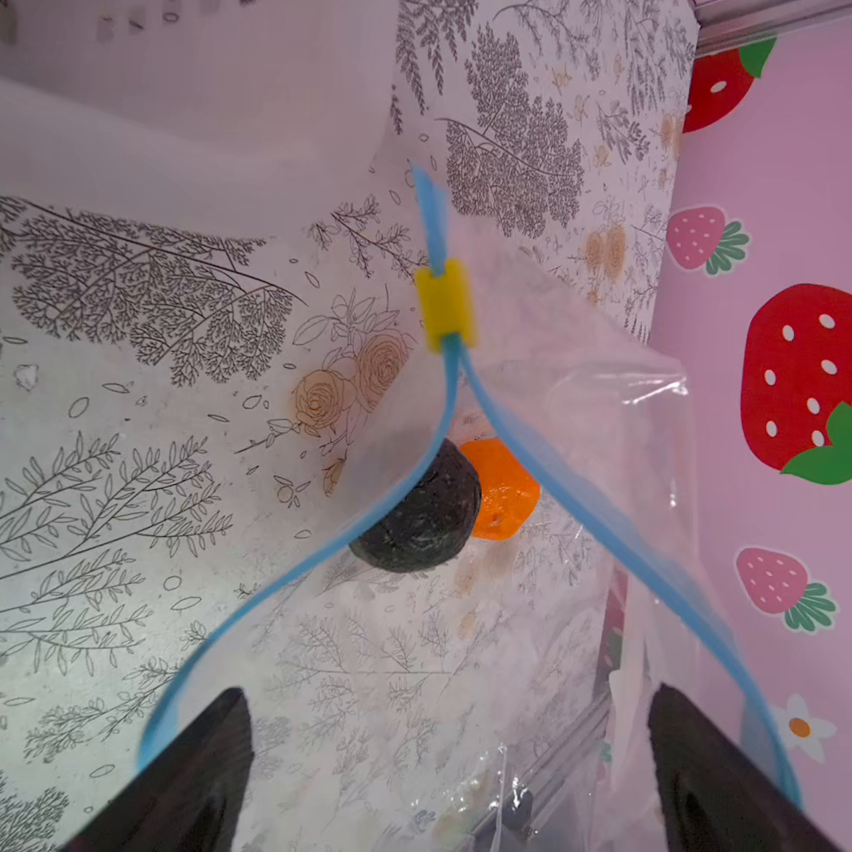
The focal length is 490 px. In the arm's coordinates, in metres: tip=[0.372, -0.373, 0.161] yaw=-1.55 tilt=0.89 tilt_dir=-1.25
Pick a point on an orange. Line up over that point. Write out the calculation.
Orange: pixel (510, 489)
Going straight down, the gripper lands at: (149, 515)
Gap right in the picture ≈ 0.179 m
Gap up in the picture ≈ -0.030 m (measured parallel to the ground, though from here the point appears above the landing spot)
Picture right, in the arm's axes = (cos(yaw), sin(yaw)) = (cos(-1.55), sin(-1.55)) = (0.021, -1.000)
Picture up, in the arm's axes = (-sin(yaw), cos(yaw)) = (1.000, 0.021)
Move = gap right × picture right + gap up × picture up = 0.179 × (0.021, -1.000) + (-0.030) × (1.000, 0.021) = (-0.026, -0.180) m
Target = tip + move = (0.372, -0.373) + (-0.026, -0.180) = (0.346, -0.553) m
Length of the move = √((-0.026)² + (-0.180)²) = 0.182 m
Lined up already (within 0.02 m)? 0.182 ≥ 0.02, so no
